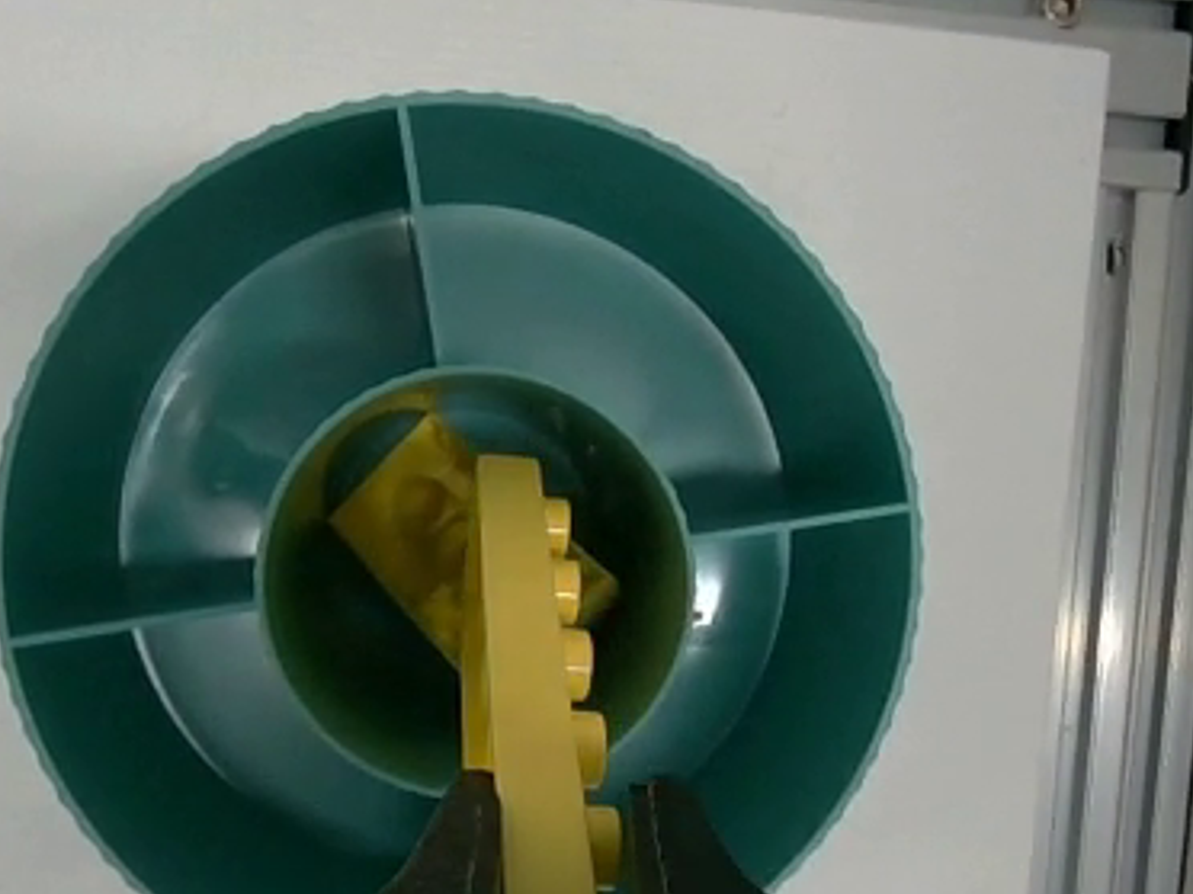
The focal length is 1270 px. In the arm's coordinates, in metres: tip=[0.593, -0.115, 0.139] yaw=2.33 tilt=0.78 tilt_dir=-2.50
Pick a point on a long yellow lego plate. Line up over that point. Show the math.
Long yellow lego plate: at (533, 680)
Going straight down, the gripper lands at: (570, 798)
Gap right in the picture ≈ -0.005 m
Gap up in the picture ≈ 0.014 m
Picture right, in the arm's axes = (cos(yaw), sin(yaw)) = (cos(2.33), sin(2.33)) = (-0.688, 0.725)
Picture up, in the arm's axes = (-sin(yaw), cos(yaw)) = (-0.725, -0.688)
Move = gap right · picture right + gap up · picture up = -0.005 · (-0.688, 0.725) + 0.014 · (-0.725, -0.688) = (-0.007, -0.013) m
Target = tip + move = (0.593, -0.115) + (-0.007, -0.013) = (0.586, -0.128) m
Length of the move = √((-0.007)² + (-0.013)²) = 0.015 m
Lined up already (within 0.02 m)? 0.015 < 0.02, so yes
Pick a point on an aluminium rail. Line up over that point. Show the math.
Aluminium rail: at (1149, 472)
Going straight down, the gripper lands at: (570, 798)
Gap right in the picture ≈ 0.173 m
Gap up in the picture ≈ 0.043 m
Picture right, in the arm's axes = (cos(yaw), sin(yaw)) = (cos(2.33), sin(2.33)) = (-0.688, 0.725)
Picture up, in the arm's axes = (-sin(yaw), cos(yaw)) = (-0.725, -0.688)
Move = gap right · picture right + gap up · picture up = 0.173 · (-0.688, 0.725) + 0.043 · (-0.725, -0.688) = (-0.150, 0.096) m
Target = tip + move = (0.593, -0.115) + (-0.150, 0.096) = (0.443, -0.019) m
Length of the move = √((-0.150)² + 0.096²) = 0.178 m
Lined up already (within 0.02 m)? 0.178 ≥ 0.02, so no
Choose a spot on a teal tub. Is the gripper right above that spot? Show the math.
Teal tub: at (91, 408)
Going straight down, the gripper lands at: (570, 798)
Gap right in the picture ≈ -0.074 m
Gap up in the picture ≈ 0.051 m
Picture right, in the arm's axes = (cos(yaw), sin(yaw)) = (cos(2.33), sin(2.33)) = (-0.688, 0.725)
Picture up, in the arm's axes = (-sin(yaw), cos(yaw)) = (-0.725, -0.688)
Move = gap right · picture right + gap up · picture up = -0.074 · (-0.688, 0.725) + 0.051 · (-0.725, -0.688) = (0.014, -0.089) m
Target = tip + move = (0.593, -0.115) + (0.014, -0.089) = (0.607, -0.204) m
Length of the move = √(0.014² + (-0.089)²) = 0.090 m
Lined up (within 0.02 m)? 0.090 ≥ 0.02, so no
